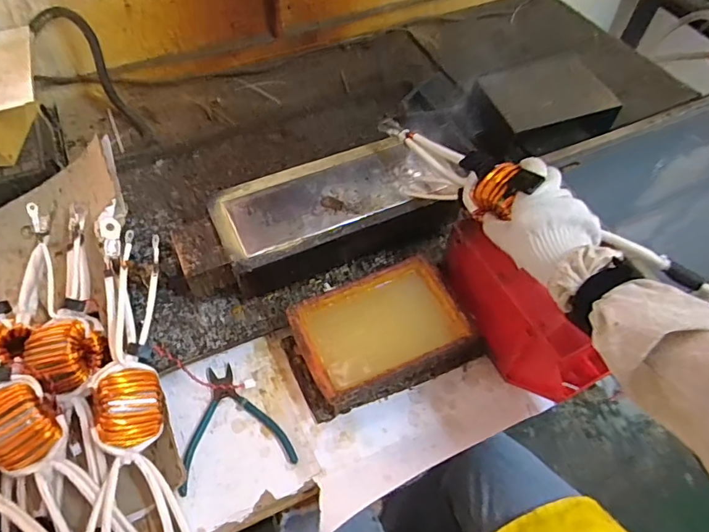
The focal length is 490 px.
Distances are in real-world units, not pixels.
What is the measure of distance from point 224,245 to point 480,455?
1.465 ft

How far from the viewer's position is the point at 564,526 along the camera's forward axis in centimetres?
57.1

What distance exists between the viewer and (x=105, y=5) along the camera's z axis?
85.1cm

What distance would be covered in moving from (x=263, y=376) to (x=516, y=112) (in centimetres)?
69.6

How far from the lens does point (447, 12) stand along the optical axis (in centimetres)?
115.5

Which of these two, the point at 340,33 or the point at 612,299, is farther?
the point at 340,33

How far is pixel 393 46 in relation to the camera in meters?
1.10

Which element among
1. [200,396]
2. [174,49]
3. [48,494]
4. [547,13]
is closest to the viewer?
[48,494]

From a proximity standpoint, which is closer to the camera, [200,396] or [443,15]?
[200,396]

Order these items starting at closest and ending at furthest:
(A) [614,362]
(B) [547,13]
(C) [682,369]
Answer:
(C) [682,369], (A) [614,362], (B) [547,13]

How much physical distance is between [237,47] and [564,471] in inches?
56.62

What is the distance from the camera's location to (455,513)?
2.296 ft

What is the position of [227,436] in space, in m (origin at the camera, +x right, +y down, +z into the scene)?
(-0.151, 0.202, 0.575)

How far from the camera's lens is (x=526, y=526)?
585mm

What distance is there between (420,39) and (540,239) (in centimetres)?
79.7

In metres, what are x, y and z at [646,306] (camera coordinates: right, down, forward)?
(0.234, 0.032, 0.396)

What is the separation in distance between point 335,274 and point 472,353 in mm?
219

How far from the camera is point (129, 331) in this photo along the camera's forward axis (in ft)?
1.89

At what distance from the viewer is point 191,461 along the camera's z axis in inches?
21.87

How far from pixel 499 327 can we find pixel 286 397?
0.920ft

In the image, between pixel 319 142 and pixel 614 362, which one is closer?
pixel 614 362

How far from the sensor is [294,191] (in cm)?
68.2

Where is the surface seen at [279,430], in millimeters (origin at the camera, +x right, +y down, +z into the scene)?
(-89, 194, 574)
